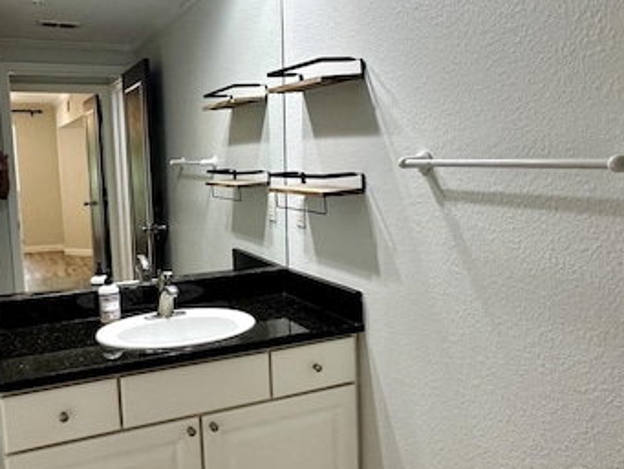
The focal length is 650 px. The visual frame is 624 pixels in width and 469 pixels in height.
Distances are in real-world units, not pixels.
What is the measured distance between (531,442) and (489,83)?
2.56ft

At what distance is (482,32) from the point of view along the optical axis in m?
1.51

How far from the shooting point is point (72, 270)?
210cm

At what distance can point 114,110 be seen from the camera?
220 cm

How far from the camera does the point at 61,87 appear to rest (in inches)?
82.1

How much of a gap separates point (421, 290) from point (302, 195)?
0.58 meters

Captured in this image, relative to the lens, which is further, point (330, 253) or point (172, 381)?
point (330, 253)

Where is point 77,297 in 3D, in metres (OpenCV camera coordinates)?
(-0.78, 0.21, 2.08)

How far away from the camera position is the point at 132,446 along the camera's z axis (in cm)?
167

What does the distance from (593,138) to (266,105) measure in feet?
4.42

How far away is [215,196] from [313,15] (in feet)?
2.33

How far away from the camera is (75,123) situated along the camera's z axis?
2.13m

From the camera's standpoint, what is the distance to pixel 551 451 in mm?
1404

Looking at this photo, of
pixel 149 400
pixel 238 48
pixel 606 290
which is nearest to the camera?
pixel 606 290

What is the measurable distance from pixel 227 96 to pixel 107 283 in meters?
0.80

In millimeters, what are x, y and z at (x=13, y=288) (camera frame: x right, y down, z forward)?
(-961, 173, 2003)

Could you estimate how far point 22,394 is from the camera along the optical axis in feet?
4.99

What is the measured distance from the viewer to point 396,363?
1.88 meters

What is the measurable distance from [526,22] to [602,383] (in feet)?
2.38

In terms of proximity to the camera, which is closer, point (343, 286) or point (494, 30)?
point (494, 30)

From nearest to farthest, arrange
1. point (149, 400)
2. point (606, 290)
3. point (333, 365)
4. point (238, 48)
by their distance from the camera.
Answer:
point (606, 290) < point (149, 400) < point (333, 365) < point (238, 48)

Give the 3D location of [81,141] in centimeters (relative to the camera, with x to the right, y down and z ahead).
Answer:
(-77, -31, 213)

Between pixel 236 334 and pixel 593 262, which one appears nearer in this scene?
pixel 593 262
